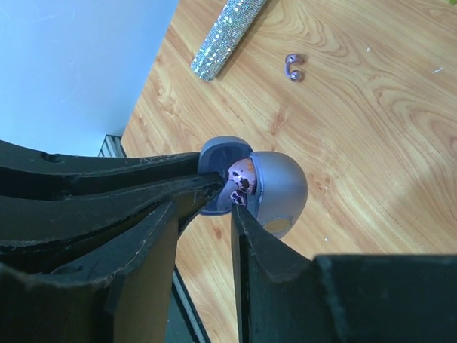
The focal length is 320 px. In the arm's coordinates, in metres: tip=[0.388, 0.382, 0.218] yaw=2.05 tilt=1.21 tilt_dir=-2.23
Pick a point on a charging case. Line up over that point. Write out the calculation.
Charging case: at (276, 201)
Going straight down, the gripper lands at: (203, 208)
Gap right in the picture ≈ 0.025 m
Gap up in the picture ≈ 0.002 m
Picture right, in the arm's axes = (cos(yaw), sin(yaw)) = (cos(2.05), sin(2.05)) = (-0.461, 0.887)
Picture up, in the arm's axes = (-sin(yaw), cos(yaw)) = (-0.887, -0.461)
Move = gap right · picture right + gap up · picture up = 0.025 · (-0.461, 0.887) + 0.002 · (-0.887, -0.461) = (-0.013, 0.021) m
Target = tip + move = (0.388, 0.382) + (-0.013, 0.021) = (0.375, 0.403) m
Length of the move = √((-0.013)² + 0.021²) = 0.025 m
Lined up to begin with (within 0.02 m)? 0.025 ≥ 0.02, so no
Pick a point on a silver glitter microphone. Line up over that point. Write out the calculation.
Silver glitter microphone: at (231, 31)
Going straight down, the gripper lands at: (203, 208)
Gap right in the picture ≈ -0.150 m (measured parallel to the ground, though from here the point appears right of the landing spot)
Gap up in the picture ≈ 0.222 m
Picture right, in the arm's axes = (cos(yaw), sin(yaw)) = (cos(2.05), sin(2.05)) = (-0.461, 0.887)
Picture up, in the arm's axes = (-sin(yaw), cos(yaw)) = (-0.887, -0.461)
Move = gap right · picture right + gap up · picture up = -0.150 · (-0.461, 0.887) + 0.222 · (-0.887, -0.461) = (-0.128, -0.235) m
Target = tip + move = (0.388, 0.382) + (-0.128, -0.235) = (0.260, 0.147) m
Length of the move = √((-0.128)² + (-0.235)²) = 0.268 m
Lined up to begin with (within 0.02 m)? 0.268 ≥ 0.02, so no
